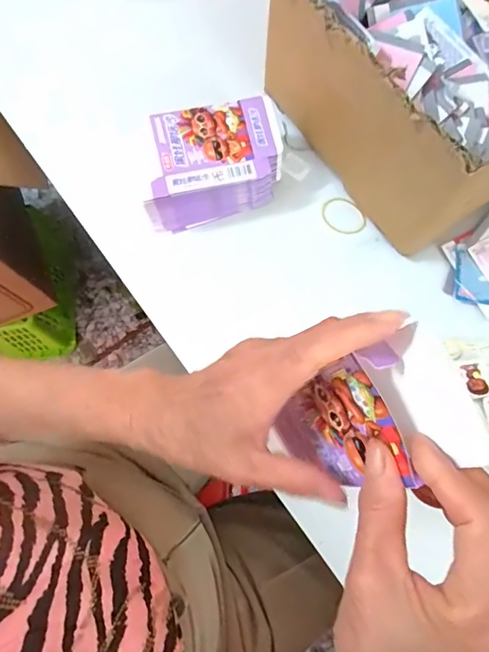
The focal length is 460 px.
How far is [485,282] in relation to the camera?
1.533 feet

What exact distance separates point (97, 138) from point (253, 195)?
16.43 inches

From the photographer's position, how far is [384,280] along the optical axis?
47.6cm

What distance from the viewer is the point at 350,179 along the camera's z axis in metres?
0.493

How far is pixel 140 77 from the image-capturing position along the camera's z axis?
2.203 ft

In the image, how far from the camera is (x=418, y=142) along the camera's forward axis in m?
0.353

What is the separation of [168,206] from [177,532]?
12.07 inches

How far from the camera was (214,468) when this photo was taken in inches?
9.95

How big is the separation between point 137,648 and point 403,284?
0.382 metres

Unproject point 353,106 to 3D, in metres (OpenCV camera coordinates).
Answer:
(0.098, -0.198, 0.416)

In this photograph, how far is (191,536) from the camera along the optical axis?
41.7 cm

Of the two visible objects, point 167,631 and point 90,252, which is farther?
point 90,252

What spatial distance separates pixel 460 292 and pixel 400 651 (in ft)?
1.192

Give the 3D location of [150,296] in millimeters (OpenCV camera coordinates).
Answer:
(-169, -53, 828)

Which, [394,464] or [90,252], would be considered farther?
[90,252]

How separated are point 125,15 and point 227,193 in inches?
13.93

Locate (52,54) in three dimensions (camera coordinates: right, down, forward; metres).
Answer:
(-0.280, -0.396, 0.674)

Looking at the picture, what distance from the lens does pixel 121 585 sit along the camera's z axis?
0.308 meters

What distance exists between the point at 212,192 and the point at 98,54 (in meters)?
0.375

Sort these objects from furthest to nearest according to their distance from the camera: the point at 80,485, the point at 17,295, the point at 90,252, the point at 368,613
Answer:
the point at 90,252
the point at 17,295
the point at 80,485
the point at 368,613

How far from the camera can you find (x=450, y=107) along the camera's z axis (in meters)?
0.433

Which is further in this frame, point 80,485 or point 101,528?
point 80,485

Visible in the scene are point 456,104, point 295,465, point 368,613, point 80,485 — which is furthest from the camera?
point 456,104
